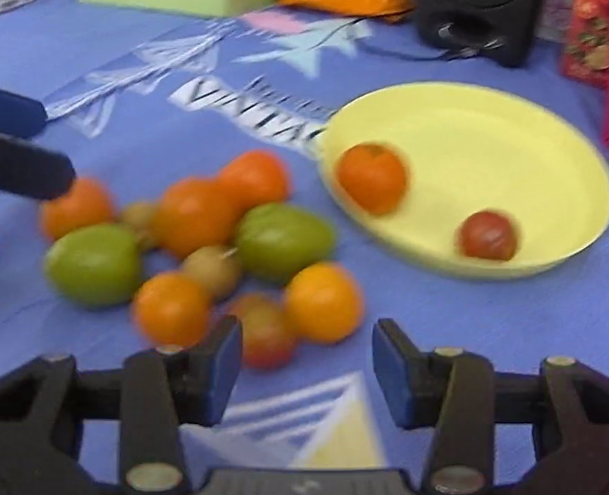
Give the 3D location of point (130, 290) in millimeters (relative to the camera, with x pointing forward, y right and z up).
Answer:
(223, -78, -20)

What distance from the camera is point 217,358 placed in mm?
110

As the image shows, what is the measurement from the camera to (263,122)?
1.184 feet

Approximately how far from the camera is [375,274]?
0.820 ft

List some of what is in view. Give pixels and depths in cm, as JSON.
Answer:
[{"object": "yellow plate", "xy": [564, 147], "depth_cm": 32.0}]

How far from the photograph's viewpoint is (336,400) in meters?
0.19

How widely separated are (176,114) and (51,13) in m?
0.39

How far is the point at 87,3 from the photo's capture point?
0.60 metres

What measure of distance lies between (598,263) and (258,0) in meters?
0.46

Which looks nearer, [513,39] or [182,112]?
[182,112]

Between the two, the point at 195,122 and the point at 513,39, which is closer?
the point at 195,122

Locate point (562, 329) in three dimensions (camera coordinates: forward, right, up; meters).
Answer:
(0.221, 0.122, -0.041)

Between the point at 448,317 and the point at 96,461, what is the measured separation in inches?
6.32

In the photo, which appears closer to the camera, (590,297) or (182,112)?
(590,297)

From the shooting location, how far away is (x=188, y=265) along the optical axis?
228mm

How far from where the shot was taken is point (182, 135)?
343 millimetres

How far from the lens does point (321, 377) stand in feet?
0.65

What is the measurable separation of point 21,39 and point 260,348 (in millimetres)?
525
